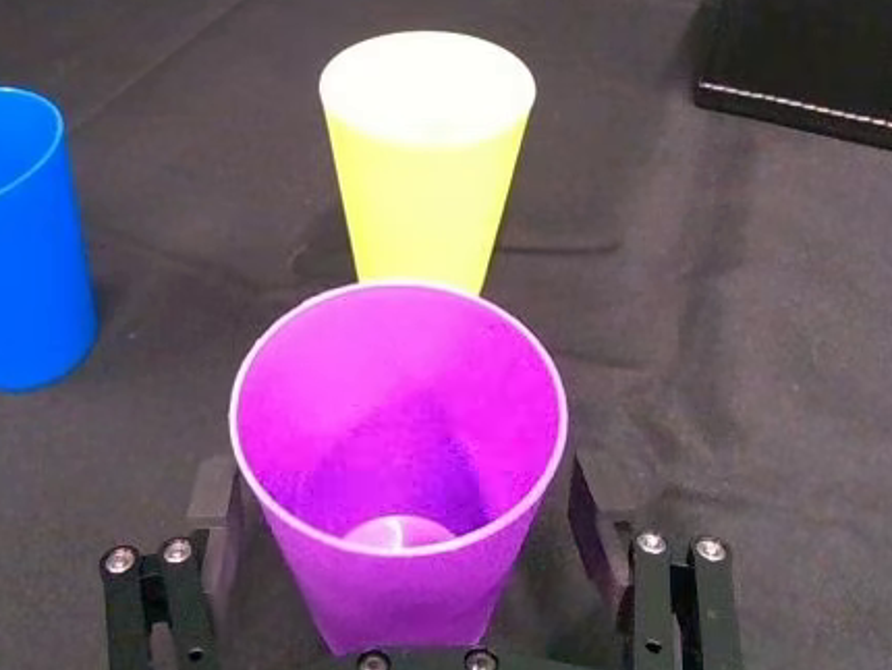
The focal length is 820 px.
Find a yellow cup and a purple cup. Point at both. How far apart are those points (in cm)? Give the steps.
Yellow cup: at (426, 110), depth ~ 27.8 cm
Purple cup: at (399, 411), depth ~ 19.9 cm
Difference across the image ~ 8.5 cm
Depth difference = 27.8 - 19.9 = 7.9 cm
Straight-line distance = sqrt(difference across the image**2 + depth difference**2) = sqrt(8.5**2 + 7.9**2) = 11.6 cm
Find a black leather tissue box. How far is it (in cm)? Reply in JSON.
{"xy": [866, 7], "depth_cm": 31.8}
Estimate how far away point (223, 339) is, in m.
0.280
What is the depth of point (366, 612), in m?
0.161
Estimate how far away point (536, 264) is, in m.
0.302
